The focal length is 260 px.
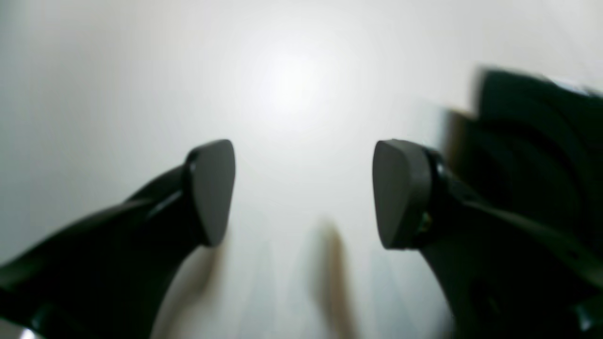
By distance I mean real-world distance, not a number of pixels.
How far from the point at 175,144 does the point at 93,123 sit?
0.050m

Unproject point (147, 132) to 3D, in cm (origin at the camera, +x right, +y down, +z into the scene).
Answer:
(-10.3, -2.6, 16.4)

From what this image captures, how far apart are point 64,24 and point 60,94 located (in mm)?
49

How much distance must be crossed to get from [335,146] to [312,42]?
8.3cm

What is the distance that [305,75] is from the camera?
0.192 metres

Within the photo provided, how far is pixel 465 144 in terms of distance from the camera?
0.676 ft

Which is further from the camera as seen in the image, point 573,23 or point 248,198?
point 573,23

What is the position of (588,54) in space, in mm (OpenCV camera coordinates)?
(279, -116, 246)

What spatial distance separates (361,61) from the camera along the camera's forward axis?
20.2 centimetres

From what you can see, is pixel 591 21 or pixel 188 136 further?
pixel 591 21

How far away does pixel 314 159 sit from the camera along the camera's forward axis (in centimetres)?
18.4

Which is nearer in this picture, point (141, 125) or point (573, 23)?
point (141, 125)

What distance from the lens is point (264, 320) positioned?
0.162 meters

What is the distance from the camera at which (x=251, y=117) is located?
179 millimetres

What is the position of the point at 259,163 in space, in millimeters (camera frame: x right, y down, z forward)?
(-32, -6, 176)

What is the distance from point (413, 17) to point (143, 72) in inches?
8.46

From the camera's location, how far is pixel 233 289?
0.527ft

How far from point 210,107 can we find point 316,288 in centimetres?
14.1

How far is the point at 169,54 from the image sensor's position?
0.174m

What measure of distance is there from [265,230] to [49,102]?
6.15 inches

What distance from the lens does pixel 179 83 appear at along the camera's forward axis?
0.173m
